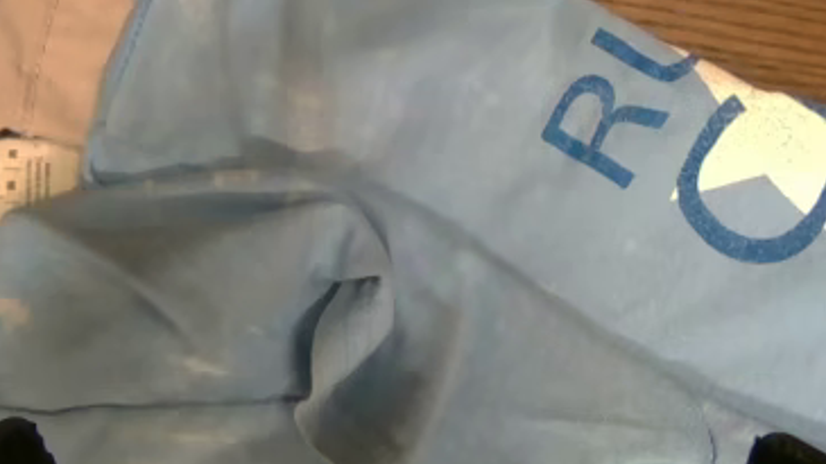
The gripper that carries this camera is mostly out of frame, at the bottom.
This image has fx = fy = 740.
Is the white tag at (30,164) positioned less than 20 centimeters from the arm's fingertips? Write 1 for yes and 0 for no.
1

